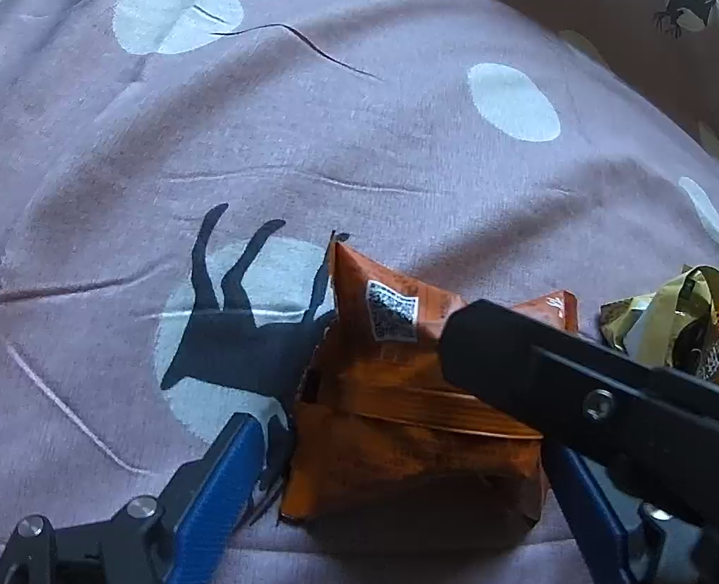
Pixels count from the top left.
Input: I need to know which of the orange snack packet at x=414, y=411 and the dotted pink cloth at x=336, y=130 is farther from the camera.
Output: dotted pink cloth
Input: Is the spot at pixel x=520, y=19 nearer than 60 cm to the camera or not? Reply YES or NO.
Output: YES
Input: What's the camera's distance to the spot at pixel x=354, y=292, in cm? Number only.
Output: 10.7
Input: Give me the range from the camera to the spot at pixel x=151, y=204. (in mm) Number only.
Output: 130
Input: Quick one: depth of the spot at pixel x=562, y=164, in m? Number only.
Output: 0.209
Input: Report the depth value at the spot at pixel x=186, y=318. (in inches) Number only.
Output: 4.8
